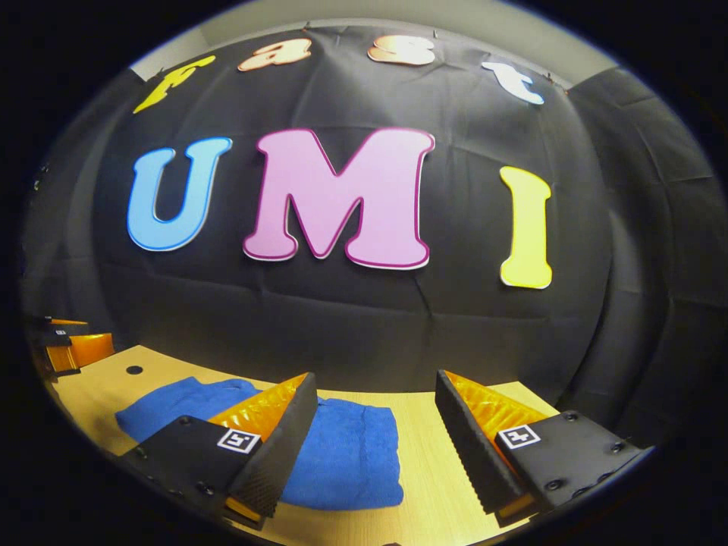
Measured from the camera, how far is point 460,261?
0.442 m

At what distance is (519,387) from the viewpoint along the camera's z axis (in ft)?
1.543

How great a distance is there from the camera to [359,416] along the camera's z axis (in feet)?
1.258

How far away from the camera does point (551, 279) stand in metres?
0.457

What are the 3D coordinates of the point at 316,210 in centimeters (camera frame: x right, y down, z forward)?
(-8.7, -13.0, 42.7)

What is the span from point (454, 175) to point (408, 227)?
0.163 meters

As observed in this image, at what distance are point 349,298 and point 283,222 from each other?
0.205 metres

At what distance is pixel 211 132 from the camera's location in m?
0.408

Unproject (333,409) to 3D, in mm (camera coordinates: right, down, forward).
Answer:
(-63, 301, 405)

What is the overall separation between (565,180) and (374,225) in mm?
569

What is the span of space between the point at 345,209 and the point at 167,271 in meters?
0.456

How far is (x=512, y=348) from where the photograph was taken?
47.6cm

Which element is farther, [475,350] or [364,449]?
[475,350]

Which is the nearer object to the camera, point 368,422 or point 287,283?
point 368,422

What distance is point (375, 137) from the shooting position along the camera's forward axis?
0.413m

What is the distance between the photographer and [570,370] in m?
0.501

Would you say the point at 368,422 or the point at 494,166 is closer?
the point at 368,422

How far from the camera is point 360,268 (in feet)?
1.454

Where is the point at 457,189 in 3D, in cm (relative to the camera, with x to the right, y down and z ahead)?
(18.3, -18.8, 43.1)

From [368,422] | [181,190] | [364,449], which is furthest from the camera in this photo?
[181,190]

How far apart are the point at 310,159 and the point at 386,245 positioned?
0.242 m

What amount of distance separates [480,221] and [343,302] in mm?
327

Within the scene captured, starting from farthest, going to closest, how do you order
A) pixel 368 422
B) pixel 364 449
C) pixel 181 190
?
pixel 181 190 > pixel 368 422 > pixel 364 449
